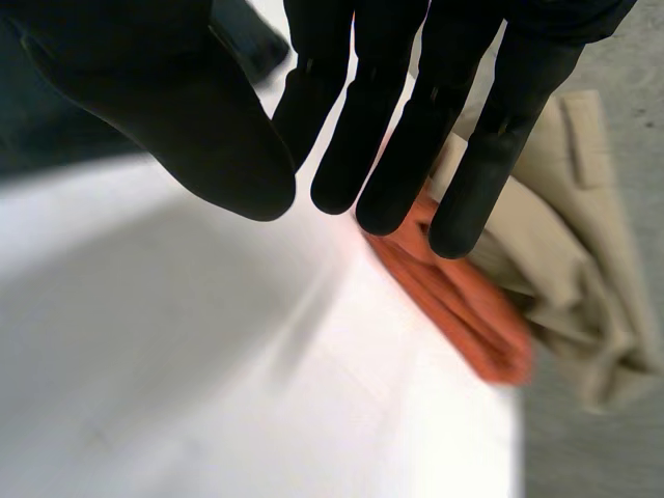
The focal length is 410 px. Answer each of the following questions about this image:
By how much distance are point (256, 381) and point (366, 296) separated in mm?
113

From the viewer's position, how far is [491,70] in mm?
610

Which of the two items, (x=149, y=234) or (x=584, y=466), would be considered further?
(x=584, y=466)

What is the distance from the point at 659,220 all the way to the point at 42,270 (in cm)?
78.2

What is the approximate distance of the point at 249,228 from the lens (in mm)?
243

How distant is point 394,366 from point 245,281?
0.118 meters

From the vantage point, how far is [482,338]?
12.48 inches

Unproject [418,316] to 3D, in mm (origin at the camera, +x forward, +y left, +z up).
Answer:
(318, -70, -55)

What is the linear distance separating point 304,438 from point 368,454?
44 mm

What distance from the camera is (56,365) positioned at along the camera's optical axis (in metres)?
0.146

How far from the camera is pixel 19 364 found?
14.0 cm

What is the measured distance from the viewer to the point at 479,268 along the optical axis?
0.296 meters

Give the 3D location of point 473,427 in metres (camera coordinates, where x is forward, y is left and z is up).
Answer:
(0.297, -0.106, -0.133)

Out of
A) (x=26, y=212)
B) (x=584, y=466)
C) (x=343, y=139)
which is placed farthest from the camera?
(x=584, y=466)

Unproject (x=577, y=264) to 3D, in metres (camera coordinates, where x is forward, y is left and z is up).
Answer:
(0.253, -0.155, -0.011)

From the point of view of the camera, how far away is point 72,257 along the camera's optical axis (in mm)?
168

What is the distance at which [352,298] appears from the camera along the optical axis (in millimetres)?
275

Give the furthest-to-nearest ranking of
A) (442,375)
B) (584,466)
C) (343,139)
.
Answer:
(584,466) → (442,375) → (343,139)

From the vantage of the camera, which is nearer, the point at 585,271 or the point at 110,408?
the point at 110,408

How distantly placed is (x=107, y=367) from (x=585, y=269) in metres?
0.266

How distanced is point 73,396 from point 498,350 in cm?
27.9

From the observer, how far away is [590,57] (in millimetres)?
559

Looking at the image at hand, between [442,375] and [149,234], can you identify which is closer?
[149,234]
